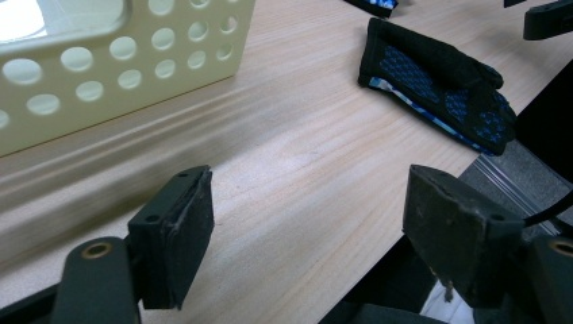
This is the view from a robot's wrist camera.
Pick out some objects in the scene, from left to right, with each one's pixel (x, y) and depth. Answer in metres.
beige plastic basket: [81, 74]; 0.101 m
black blue glove: [457, 92]; 0.205 m

